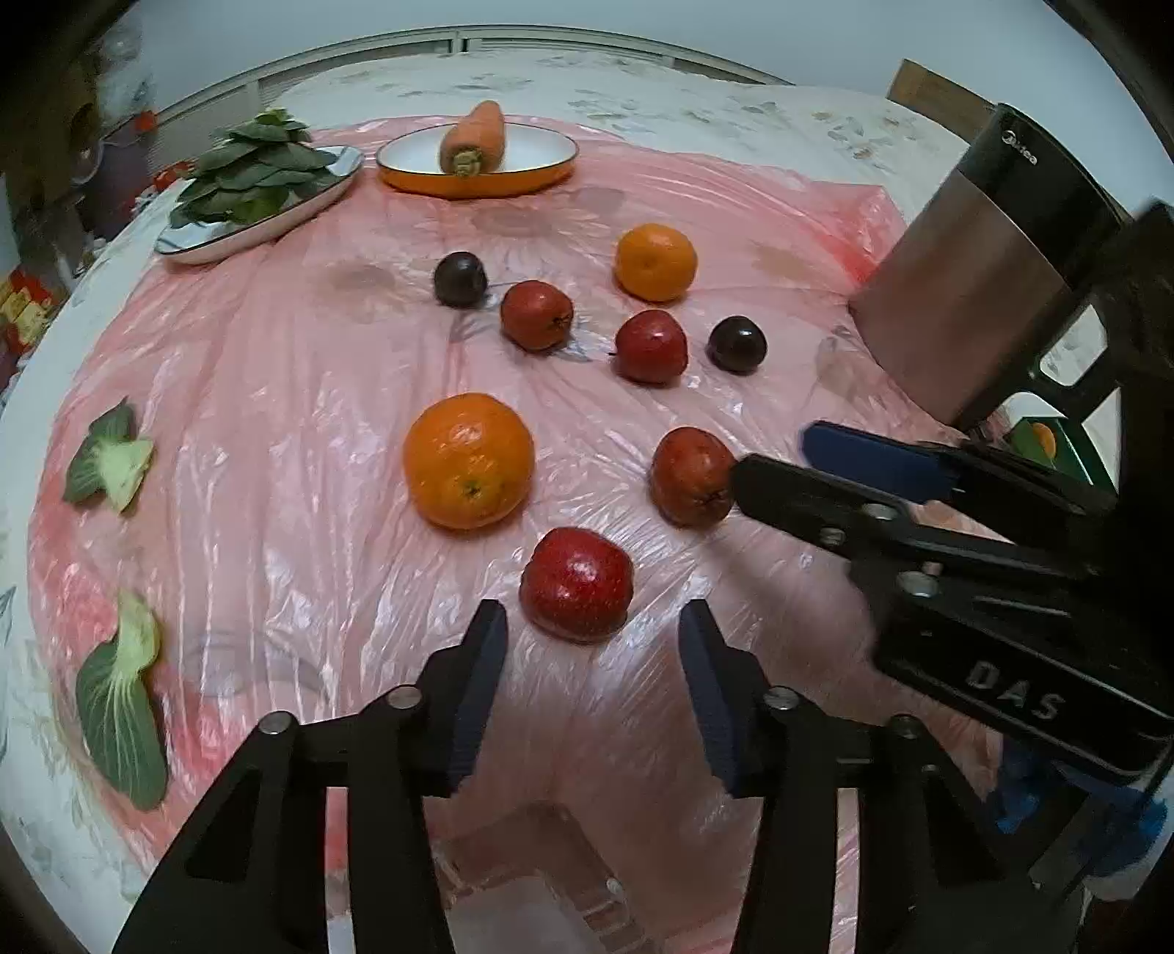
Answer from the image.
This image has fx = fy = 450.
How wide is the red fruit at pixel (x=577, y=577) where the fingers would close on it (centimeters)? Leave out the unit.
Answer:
3.2
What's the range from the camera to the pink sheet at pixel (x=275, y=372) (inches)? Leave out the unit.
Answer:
6.1
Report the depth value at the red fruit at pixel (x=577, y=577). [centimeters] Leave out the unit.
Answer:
12.4
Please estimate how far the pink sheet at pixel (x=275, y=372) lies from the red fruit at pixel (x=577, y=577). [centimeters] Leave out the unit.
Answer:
15.5
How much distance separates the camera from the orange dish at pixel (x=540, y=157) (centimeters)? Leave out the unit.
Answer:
30.0
